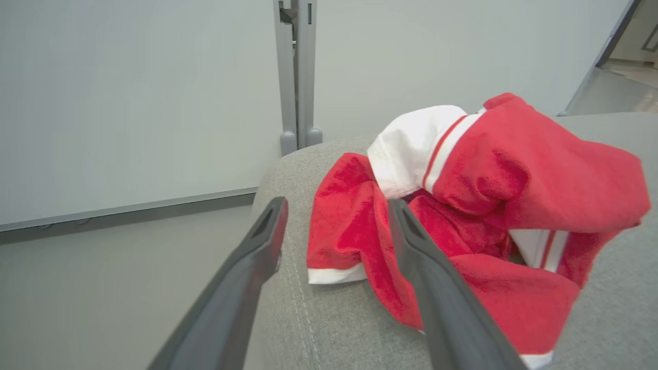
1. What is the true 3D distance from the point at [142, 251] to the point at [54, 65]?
approximately 0.440 m
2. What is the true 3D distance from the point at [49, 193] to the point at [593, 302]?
approximately 0.960 m
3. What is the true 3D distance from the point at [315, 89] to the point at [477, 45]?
approximately 0.429 m
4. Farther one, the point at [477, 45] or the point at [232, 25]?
the point at [477, 45]
